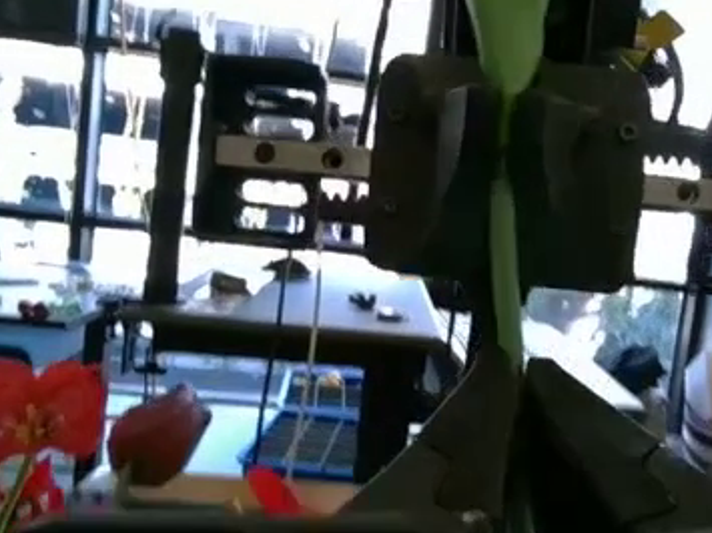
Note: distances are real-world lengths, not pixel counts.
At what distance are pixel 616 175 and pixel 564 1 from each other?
70 mm

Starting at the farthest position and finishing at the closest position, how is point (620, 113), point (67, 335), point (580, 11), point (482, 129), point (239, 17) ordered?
point (239, 17) → point (67, 335) → point (580, 11) → point (620, 113) → point (482, 129)

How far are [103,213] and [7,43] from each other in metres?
0.705

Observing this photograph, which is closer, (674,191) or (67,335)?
(674,191)

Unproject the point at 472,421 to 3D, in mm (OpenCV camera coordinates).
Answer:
(14, 18, 74)

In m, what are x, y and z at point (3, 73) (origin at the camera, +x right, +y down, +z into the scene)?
(-1.309, -0.729, 2.655)

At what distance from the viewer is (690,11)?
241.4cm

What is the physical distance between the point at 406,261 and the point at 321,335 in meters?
0.776

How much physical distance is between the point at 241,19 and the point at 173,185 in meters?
1.793

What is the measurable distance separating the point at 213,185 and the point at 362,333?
0.733 m

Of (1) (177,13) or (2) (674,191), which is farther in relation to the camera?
(1) (177,13)

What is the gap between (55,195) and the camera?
271.9 cm

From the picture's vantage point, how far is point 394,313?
1025mm

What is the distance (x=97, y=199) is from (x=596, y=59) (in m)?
2.773

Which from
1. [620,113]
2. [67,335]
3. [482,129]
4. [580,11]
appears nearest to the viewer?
[482,129]

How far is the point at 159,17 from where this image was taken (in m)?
2.586

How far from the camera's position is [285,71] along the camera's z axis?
7.83 inches

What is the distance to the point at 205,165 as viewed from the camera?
203mm

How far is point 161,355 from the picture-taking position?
1.001 metres

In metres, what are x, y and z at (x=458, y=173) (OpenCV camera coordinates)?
(0.020, -0.018, 0.122)

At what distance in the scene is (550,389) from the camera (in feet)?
0.277

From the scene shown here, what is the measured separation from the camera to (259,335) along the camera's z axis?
3.124 feet

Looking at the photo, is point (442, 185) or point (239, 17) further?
point (239, 17)
